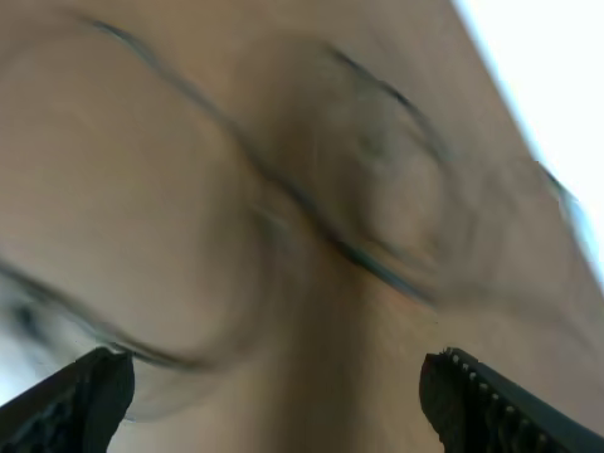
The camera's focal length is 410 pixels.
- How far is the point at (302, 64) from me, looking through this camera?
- About 15.2 in
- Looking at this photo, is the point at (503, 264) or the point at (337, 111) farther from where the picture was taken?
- The point at (503, 264)
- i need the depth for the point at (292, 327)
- About 13.5 in
